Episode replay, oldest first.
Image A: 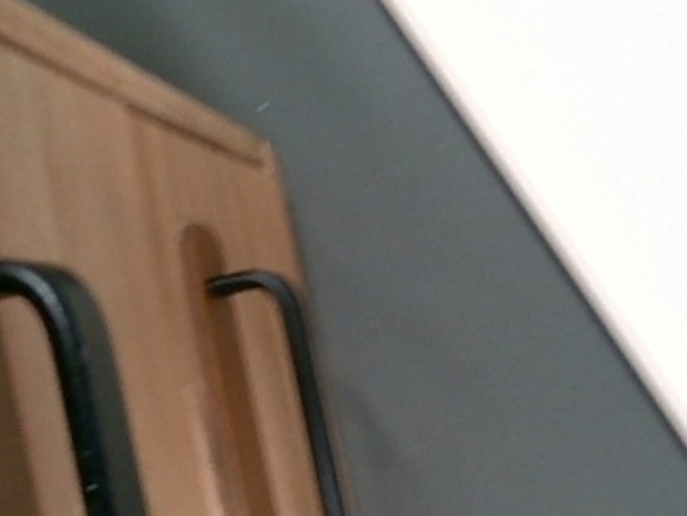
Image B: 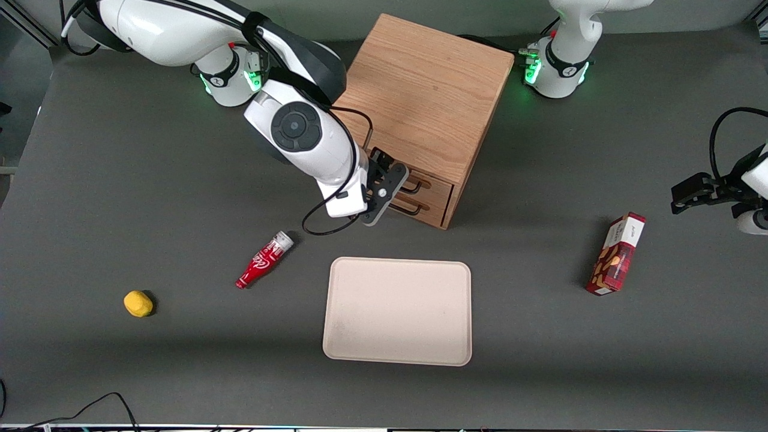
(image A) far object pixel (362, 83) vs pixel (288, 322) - Pixel (362, 83).
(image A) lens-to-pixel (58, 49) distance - 25.4 cm.
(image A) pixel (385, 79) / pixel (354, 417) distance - 17.3 cm.
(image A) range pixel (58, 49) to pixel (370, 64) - 20.2 cm.
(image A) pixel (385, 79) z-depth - 42.3 cm.
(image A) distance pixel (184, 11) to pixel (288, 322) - 22.0 cm.
